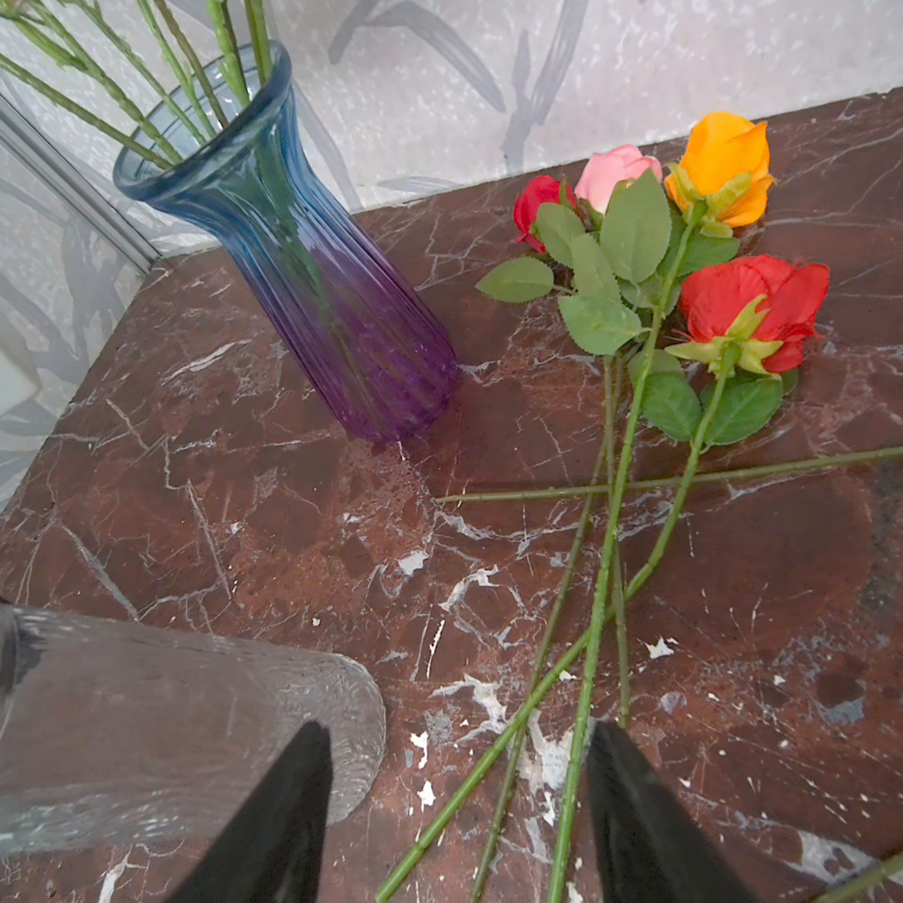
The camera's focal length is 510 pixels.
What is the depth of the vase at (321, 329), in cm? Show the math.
Real size ≈ 20.9 cm
Edge pixels: (212, 138), (385, 441)
Size in pixels = √((385 − 212)² + (441 − 138)²) = 349 px
Depth = focal length × real size ÷ size in pixels = 510 × 20.9 ÷ 349 = 30.5 cm
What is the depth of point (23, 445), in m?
0.67
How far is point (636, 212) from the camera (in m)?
0.33
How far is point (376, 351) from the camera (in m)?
0.32
